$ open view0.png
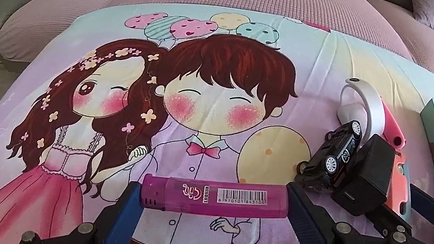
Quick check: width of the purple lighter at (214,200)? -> about 0.7 in
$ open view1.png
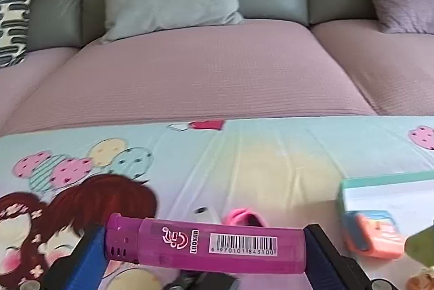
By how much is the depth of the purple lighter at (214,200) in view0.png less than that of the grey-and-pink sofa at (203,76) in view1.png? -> 17.2 in
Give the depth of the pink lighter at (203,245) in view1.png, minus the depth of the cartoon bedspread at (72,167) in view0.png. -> -1.9 in
